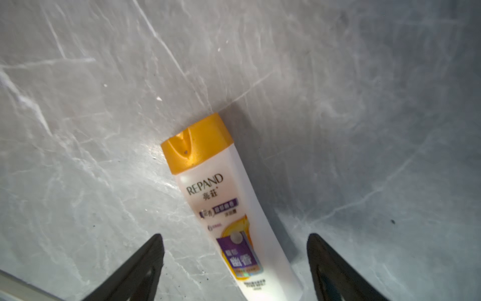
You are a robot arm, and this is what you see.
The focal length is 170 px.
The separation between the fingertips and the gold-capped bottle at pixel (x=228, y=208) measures 1.9 centimetres.
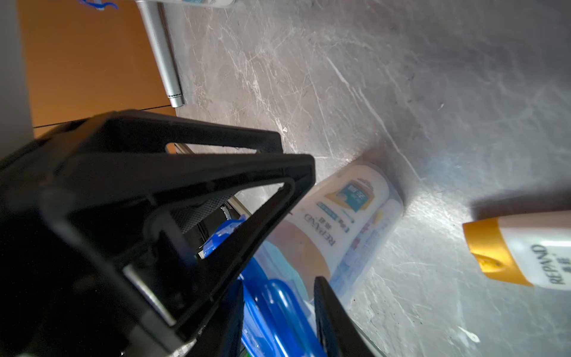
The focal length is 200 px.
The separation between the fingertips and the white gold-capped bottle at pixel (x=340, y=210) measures 6.4 centimetres.
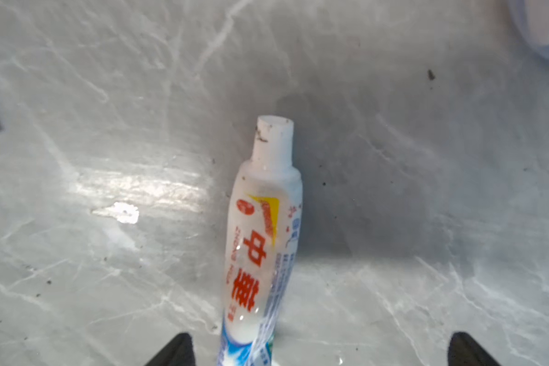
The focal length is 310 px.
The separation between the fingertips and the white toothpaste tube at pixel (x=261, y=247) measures 3.5 centimetres.
